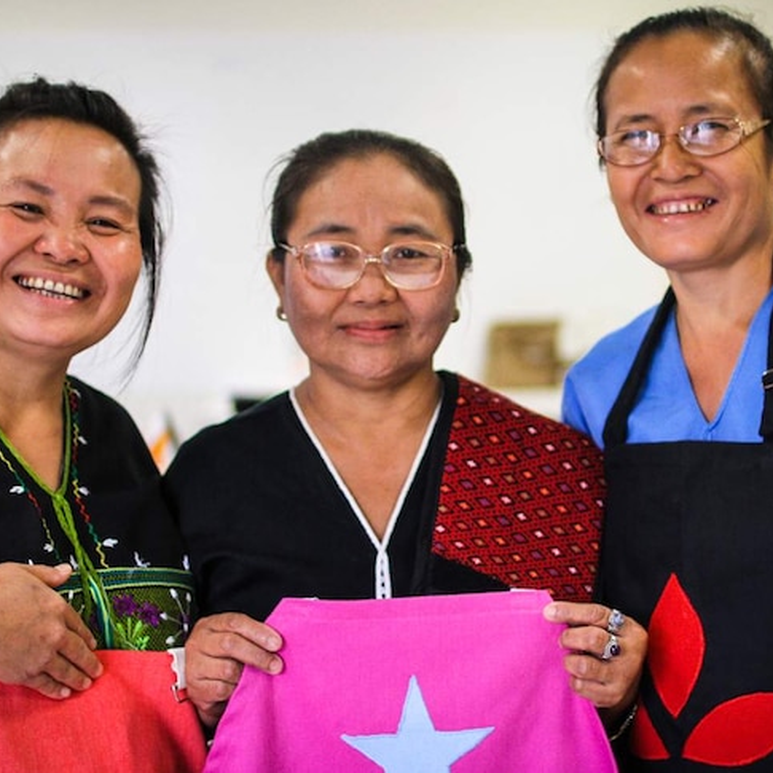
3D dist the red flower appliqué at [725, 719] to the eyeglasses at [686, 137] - 44.7 cm
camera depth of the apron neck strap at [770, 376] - 96.9 cm
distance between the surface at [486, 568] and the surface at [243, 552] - 19.7 cm
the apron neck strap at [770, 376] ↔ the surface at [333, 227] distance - 37.8 cm
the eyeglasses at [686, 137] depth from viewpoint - 101.8 cm
